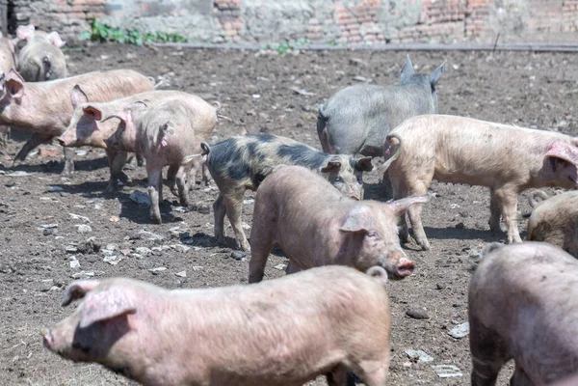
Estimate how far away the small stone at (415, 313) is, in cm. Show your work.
Opposite edges: (405, 313), (428, 315)
Real size: about 13.6 cm
Apparent size = sqrt((428 - 405)^2 + (315 - 313)^2) = 23 px
Focal length: about 1720 px
Depth = focal length * real size / apparent size = 1720 * 13.6 / 23 = 1017.0 cm
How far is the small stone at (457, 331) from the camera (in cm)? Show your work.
Opposite edges: (448, 333), (469, 327)
Real size: about 12.2 cm
Apparent size = sqrt((469 - 448)^2 + (333 - 327)^2) = 22 px
Depth = focal length * real size / apparent size = 1720 * 12.2 / 22 = 953.8 cm
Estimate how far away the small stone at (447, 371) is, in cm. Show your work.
Opposite edges: (431, 366), (463, 374)
Real size: about 16.6 cm
Apparent size = sqrt((463 - 431)^2 + (374 - 366)^2) = 33 px
Depth = focal length * real size / apparent size = 1720 * 16.6 / 33 = 865.2 cm
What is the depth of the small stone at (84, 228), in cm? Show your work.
Opposite edges: (77, 229), (91, 228)
Real size: about 11.2 cm
Apparent size = sqrt((91 - 77)^2 + (229 - 228)^2) = 14 px
Depth = focal length * real size / apparent size = 1720 * 11.2 / 14 = 1376.0 cm
